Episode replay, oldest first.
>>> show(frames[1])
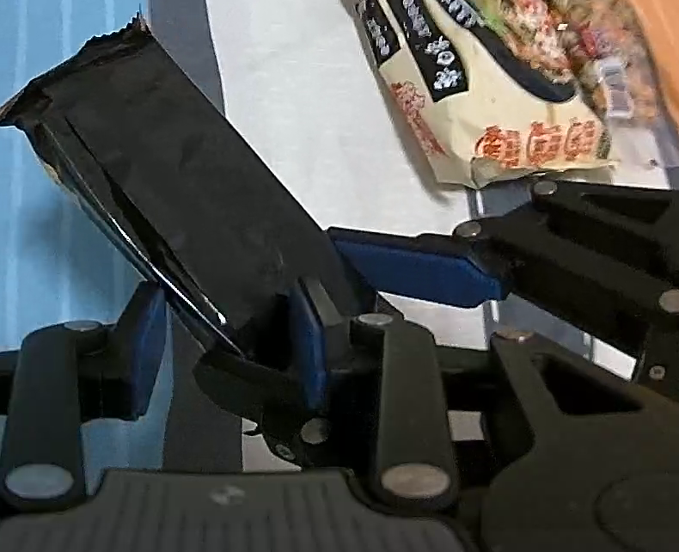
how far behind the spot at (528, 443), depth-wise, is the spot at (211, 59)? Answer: approx. 24.3 centimetres
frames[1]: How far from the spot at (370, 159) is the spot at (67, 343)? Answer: approx. 25.7 centimetres
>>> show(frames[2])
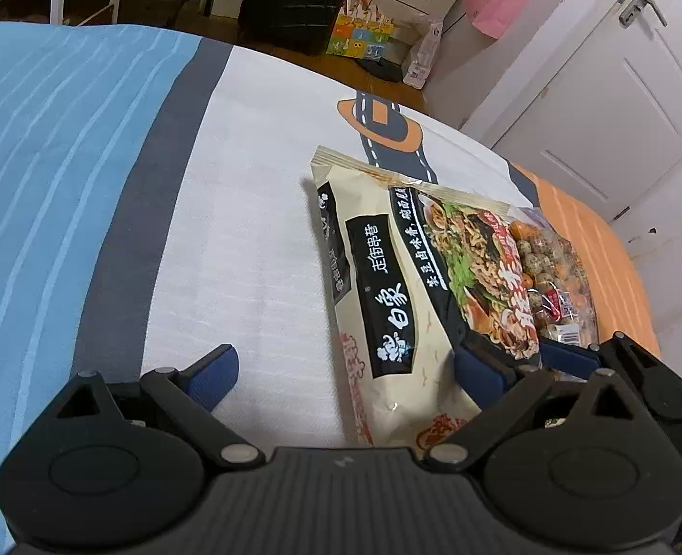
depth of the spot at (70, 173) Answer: approx. 15.5 centimetres
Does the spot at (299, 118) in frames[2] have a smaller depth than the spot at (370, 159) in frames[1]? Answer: yes
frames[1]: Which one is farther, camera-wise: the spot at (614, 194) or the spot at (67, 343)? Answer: the spot at (614, 194)
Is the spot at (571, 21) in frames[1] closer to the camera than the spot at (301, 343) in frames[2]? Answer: no
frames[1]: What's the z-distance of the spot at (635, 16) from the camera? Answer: approx. 43.9 centimetres
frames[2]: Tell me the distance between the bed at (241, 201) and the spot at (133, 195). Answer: approx. 6.3 centimetres
